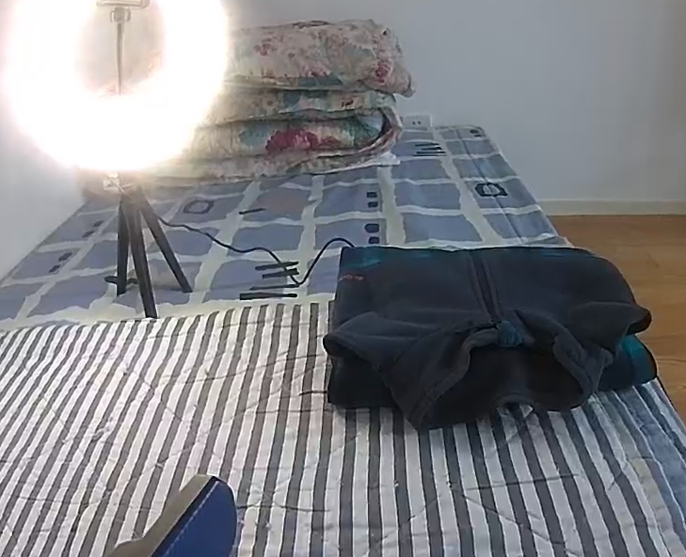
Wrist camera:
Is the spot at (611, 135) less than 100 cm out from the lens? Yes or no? no
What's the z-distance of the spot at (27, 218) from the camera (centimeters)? 106.4 cm
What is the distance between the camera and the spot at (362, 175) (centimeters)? 126.0 cm
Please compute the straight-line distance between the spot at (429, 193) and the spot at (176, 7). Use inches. 23.8 in
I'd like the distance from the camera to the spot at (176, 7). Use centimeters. 70.4 cm
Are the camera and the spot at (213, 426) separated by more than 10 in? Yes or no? yes
